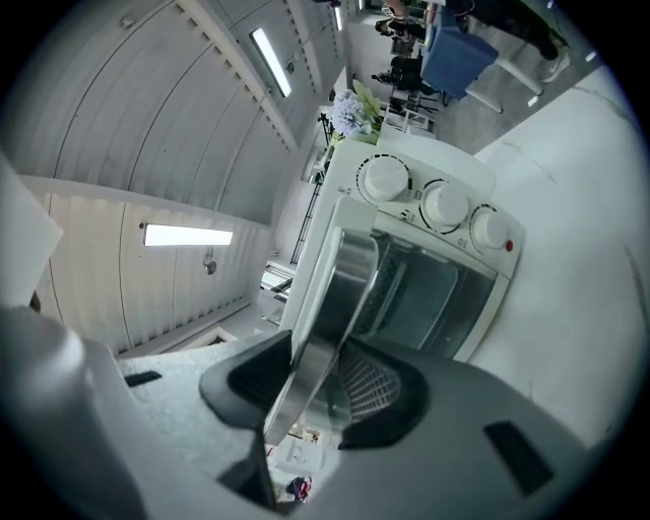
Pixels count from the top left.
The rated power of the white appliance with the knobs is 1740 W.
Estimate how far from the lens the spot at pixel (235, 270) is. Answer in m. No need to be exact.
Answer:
2.9
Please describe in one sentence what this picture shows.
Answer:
A gripper with dark fingertips is closed around the metal handle of a white toaster oven, which stands on a white surface in a large room with people in the background.
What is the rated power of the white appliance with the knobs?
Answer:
1740 W
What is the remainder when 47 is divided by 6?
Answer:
The remainder is 5
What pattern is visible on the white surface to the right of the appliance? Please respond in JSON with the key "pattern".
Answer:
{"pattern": "marble-like grey veining"}
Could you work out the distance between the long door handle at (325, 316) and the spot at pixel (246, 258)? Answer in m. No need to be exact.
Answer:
3.5
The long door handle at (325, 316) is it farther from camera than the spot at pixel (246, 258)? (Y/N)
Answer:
N
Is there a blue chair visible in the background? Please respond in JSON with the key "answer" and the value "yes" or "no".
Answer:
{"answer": "yes"}
